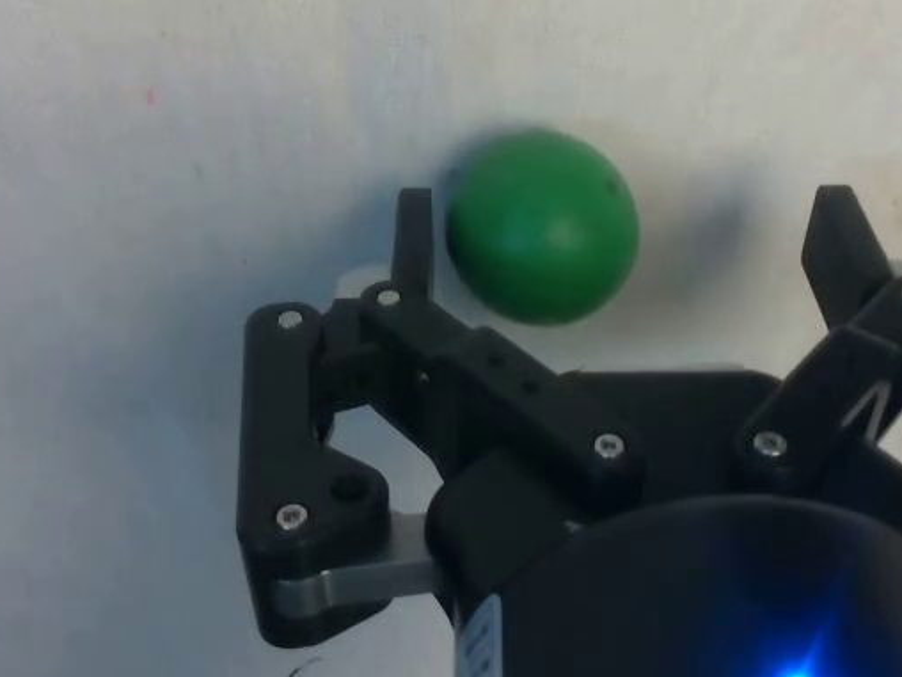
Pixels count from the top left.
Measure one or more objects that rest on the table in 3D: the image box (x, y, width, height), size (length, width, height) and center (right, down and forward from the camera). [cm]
1. green ball: [446, 130, 193, 195]; [4.0, 3.4, 4.0]; [1.9, -2.9, 24.4] cm

